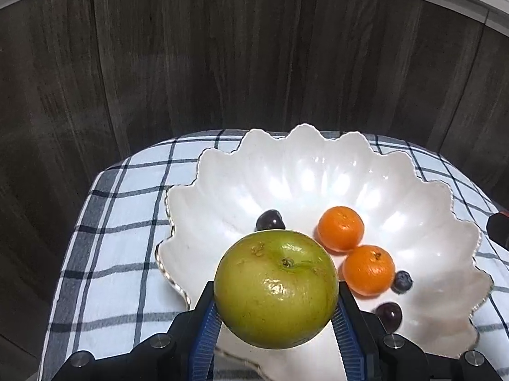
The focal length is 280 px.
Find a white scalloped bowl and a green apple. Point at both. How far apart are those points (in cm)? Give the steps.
White scalloped bowl: at (301, 174), depth ≈ 31.5 cm
Green apple: at (275, 284), depth ≈ 8.8 cm
Difference in the image plane ≈ 7.5 cm
Depth difference = 31.5 − 8.8 = 22.7 cm
Straight-line distance = √(difference in the image plane² + depth difference²) = √(7.5² + 22.7²) = 23.9 cm
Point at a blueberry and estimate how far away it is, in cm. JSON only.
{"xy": [402, 281], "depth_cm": 23.7}
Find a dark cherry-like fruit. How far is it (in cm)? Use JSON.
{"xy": [390, 313], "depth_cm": 20.3}
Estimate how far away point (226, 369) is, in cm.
18.9
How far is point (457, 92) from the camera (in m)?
0.40
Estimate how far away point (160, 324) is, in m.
0.21
